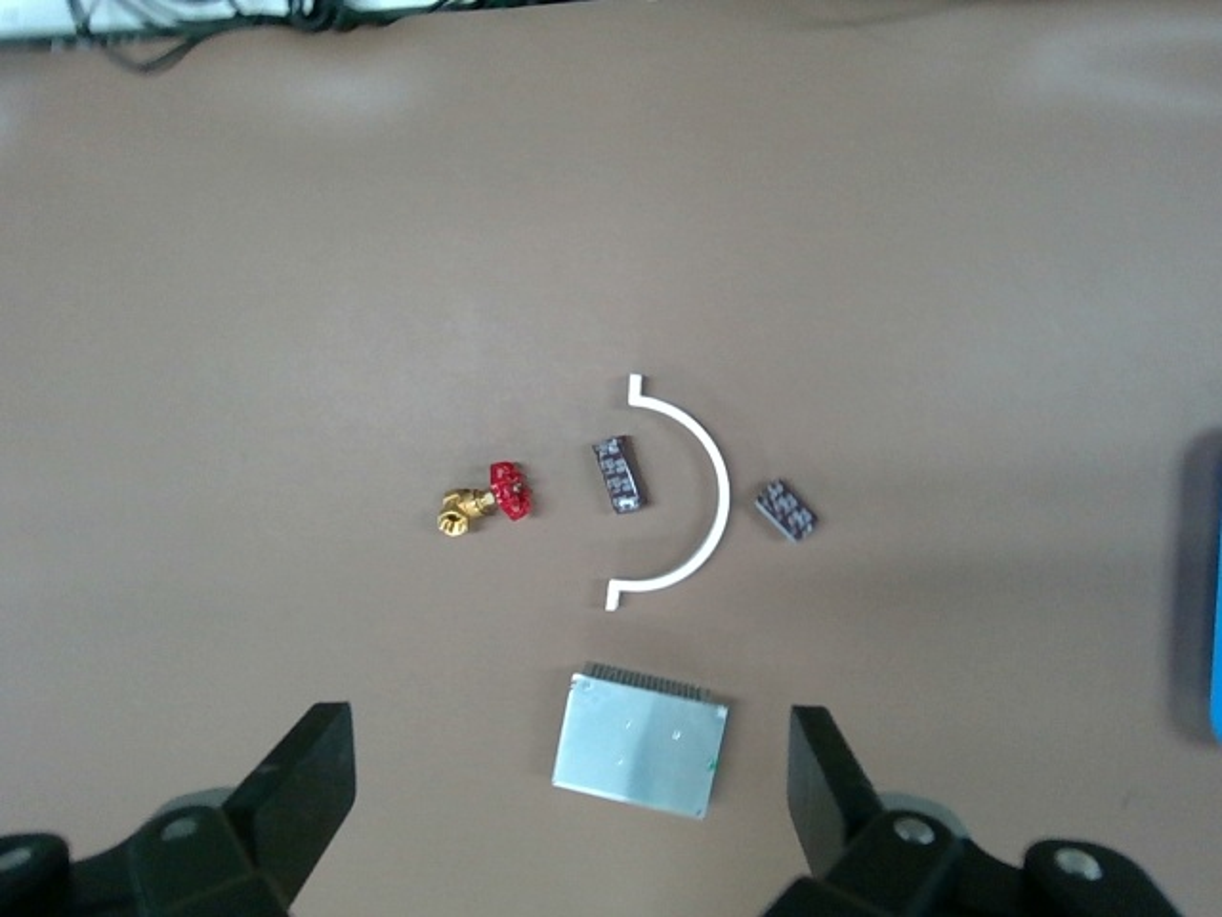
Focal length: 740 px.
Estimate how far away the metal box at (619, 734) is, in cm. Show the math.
True size ≈ 13.1 cm
Edges: (564, 723), (719, 756)
Size in pixels = √((719 - 564)² + (756 - 723)²) = 158 px
Depth = focal length × true size / size in pixels = 740 × 13.1 / 158 = 61.4 cm
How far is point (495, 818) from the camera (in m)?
0.667
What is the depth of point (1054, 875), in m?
0.093
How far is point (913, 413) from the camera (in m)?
0.614
